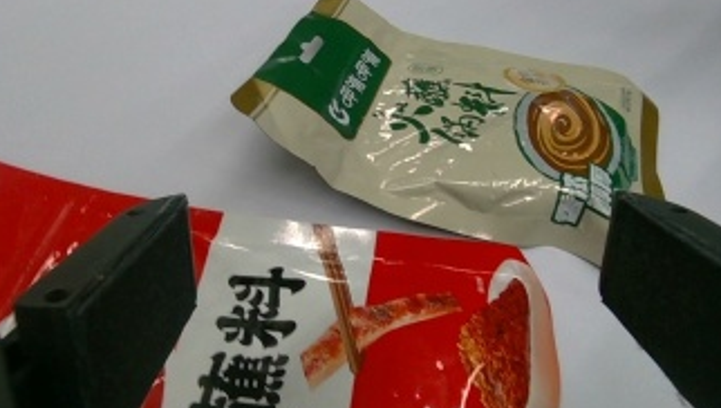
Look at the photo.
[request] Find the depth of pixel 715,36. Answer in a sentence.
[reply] Relative to the camera, pixel 715,36 sits at a depth of 287 millimeters.
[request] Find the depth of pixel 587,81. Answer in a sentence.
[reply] The depth of pixel 587,81 is 243 millimeters.
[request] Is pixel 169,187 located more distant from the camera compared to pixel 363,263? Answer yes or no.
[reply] yes
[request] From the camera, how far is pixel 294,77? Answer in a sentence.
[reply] Pixel 294,77 lies at roughly 202 millimeters from the camera.
